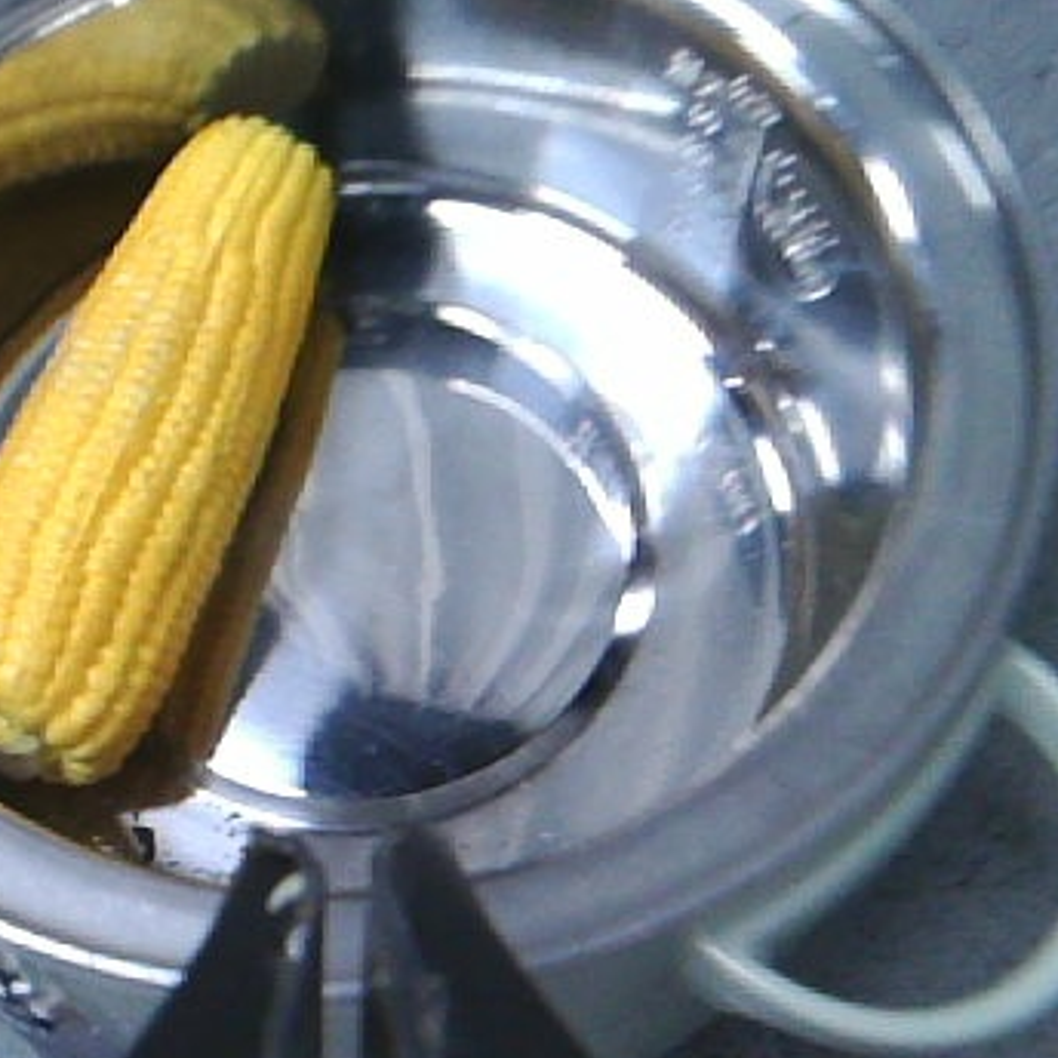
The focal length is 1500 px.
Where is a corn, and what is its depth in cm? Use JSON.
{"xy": [53, 628], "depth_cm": 27.3}
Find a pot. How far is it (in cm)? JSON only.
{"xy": [647, 552], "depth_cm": 32.9}
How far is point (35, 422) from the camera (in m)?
0.298
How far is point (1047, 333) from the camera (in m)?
0.251
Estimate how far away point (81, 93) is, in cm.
32.3
